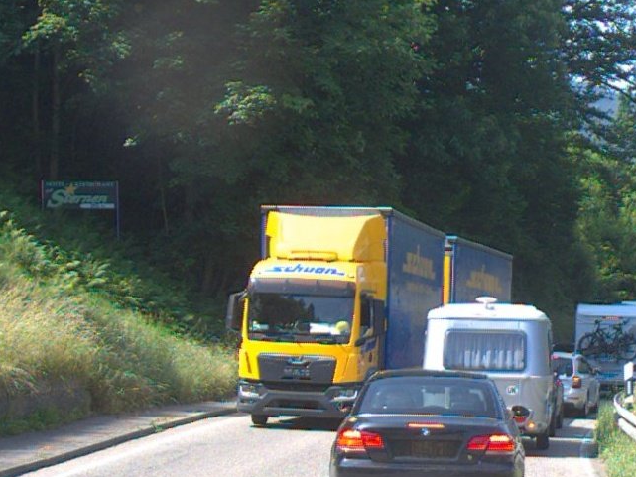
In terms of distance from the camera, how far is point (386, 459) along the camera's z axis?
1356 cm

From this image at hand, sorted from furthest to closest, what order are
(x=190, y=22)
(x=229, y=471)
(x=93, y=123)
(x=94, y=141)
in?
(x=94, y=141) > (x=93, y=123) > (x=190, y=22) > (x=229, y=471)

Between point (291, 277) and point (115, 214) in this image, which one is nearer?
point (291, 277)

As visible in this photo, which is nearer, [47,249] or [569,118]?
[47,249]

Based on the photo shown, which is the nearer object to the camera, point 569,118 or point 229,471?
point 229,471

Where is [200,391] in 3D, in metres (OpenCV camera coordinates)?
(-2.65, 3.29, 36.50)

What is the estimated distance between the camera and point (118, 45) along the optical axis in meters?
41.2

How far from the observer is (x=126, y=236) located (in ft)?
153

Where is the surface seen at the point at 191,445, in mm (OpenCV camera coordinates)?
(-1911, 3000, 24384)

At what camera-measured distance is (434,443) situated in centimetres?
1357

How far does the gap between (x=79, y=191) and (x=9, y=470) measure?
2718cm

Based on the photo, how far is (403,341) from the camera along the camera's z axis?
107ft

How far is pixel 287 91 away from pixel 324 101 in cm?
515

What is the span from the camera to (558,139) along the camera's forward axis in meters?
70.6

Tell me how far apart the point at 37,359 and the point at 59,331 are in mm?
1647

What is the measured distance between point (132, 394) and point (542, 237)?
4446 cm

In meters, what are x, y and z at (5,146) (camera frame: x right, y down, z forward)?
(-9.17, -2.56, 48.62)

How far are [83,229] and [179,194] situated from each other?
359cm

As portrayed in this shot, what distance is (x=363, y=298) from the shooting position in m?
29.6

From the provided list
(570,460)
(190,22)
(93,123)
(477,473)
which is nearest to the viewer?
(477,473)

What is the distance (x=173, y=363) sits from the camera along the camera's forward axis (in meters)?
35.3

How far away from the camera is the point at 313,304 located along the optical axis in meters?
31.7

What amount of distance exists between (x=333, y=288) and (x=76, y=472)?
10728 mm
